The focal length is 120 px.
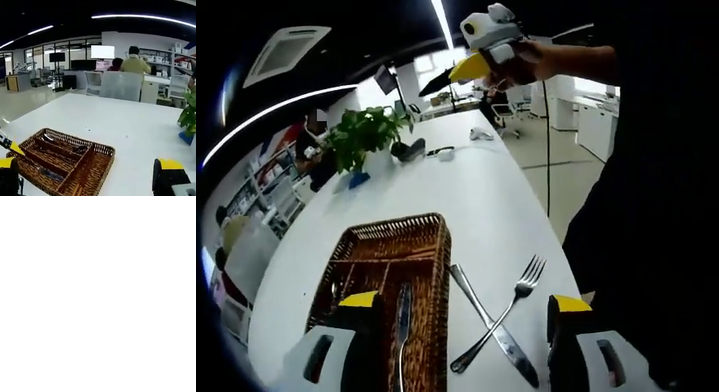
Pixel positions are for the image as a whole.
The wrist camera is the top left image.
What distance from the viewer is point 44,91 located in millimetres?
4738

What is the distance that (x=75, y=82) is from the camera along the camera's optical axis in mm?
5053

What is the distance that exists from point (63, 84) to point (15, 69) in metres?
2.87

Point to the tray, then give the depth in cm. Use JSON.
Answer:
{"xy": [66, 164], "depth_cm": 37.7}

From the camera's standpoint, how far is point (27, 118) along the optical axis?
0.71 m

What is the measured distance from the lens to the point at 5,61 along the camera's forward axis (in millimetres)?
5190

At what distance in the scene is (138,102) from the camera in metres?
1.10

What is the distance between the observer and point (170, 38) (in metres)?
4.22

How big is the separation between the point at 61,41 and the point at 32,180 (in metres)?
6.87

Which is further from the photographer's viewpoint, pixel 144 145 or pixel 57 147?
pixel 144 145

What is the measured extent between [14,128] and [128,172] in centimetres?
65.5

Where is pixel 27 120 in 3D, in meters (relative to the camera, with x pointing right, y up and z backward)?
(-0.464, -0.144, -0.684)

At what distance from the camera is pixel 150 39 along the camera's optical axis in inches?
184.73

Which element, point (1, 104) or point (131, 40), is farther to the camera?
point (131, 40)

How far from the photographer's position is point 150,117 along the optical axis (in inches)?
31.27

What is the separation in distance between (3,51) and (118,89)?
23.607 feet

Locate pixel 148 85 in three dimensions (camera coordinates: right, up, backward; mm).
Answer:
(1210, 301, -2671)

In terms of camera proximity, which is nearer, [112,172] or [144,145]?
[112,172]
